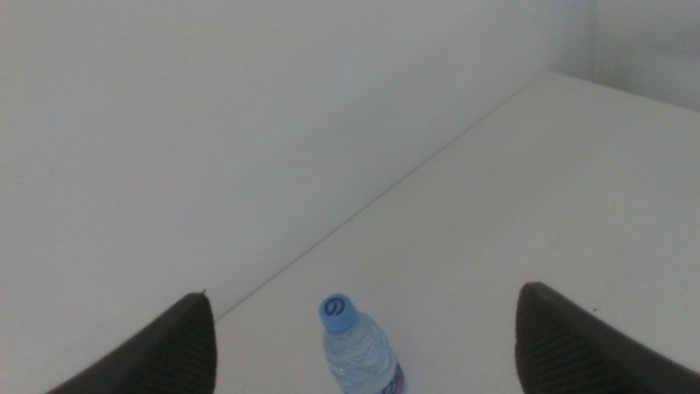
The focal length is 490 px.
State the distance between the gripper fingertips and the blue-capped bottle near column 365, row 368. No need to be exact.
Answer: 37 centimetres
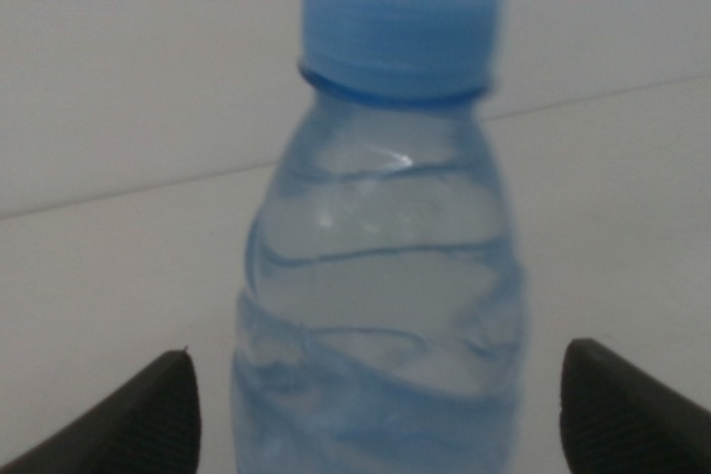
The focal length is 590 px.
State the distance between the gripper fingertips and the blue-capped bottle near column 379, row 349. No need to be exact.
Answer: 14 centimetres
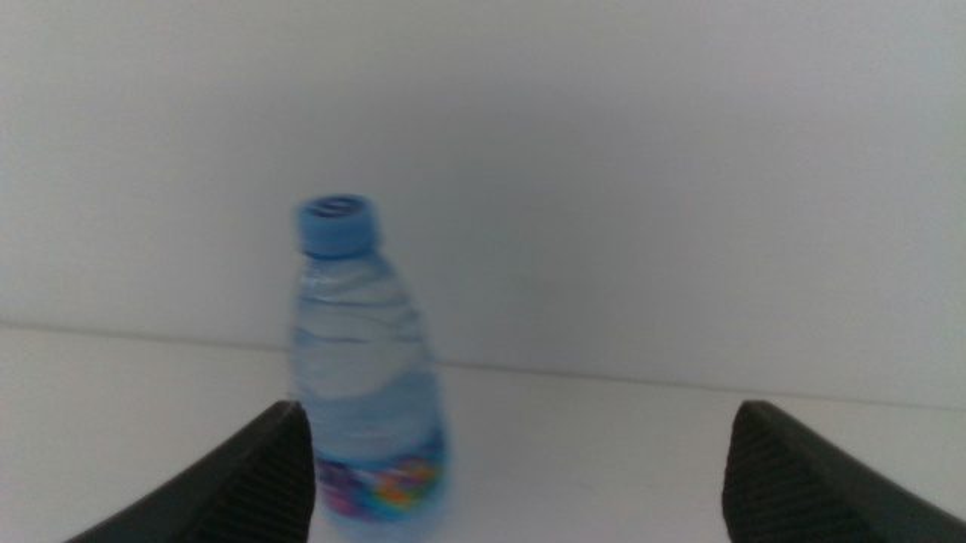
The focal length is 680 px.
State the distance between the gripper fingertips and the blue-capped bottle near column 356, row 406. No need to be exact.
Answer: 18 centimetres
